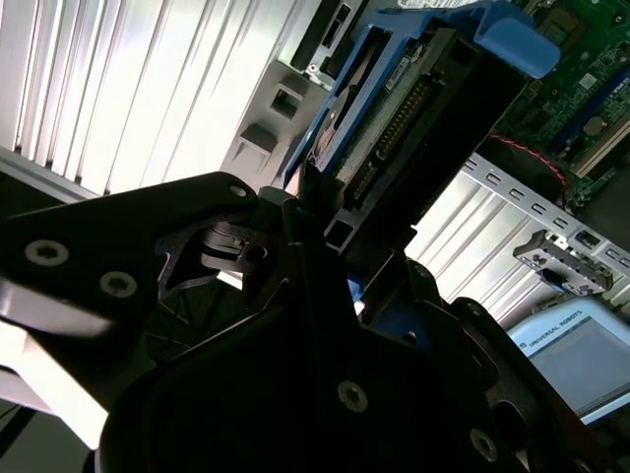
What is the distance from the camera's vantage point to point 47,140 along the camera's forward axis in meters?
0.487

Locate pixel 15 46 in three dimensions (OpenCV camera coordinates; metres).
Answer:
(-0.336, -0.211, 0.435)

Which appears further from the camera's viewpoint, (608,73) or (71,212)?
(608,73)

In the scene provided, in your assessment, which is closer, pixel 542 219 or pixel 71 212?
pixel 71 212

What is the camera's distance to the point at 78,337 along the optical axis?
67 mm

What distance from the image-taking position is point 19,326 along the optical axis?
66 millimetres

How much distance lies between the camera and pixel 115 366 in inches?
2.67

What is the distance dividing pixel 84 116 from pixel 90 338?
0.494 metres

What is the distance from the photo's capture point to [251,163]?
0.466 meters

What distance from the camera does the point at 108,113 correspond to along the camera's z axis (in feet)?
1.522

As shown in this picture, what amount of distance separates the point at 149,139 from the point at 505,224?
1.496 feet

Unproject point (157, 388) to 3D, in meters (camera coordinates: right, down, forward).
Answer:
(-0.024, 0.024, 0.061)

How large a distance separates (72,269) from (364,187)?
0.285 ft

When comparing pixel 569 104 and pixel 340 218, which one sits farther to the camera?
pixel 569 104

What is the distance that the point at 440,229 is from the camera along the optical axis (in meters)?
0.501

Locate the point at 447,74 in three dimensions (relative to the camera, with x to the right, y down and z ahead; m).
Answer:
(0.038, -0.046, 0.110)

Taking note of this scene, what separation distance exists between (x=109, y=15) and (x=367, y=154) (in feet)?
1.390

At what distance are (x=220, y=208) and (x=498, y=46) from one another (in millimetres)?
84

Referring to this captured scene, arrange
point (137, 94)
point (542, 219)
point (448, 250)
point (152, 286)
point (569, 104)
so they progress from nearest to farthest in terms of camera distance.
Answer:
point (152, 286), point (542, 219), point (569, 104), point (137, 94), point (448, 250)

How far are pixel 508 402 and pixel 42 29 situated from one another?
54.5 cm

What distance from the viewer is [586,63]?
1.234 feet

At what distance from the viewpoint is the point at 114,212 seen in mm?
83

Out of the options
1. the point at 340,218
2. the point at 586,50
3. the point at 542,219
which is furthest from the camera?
the point at 586,50
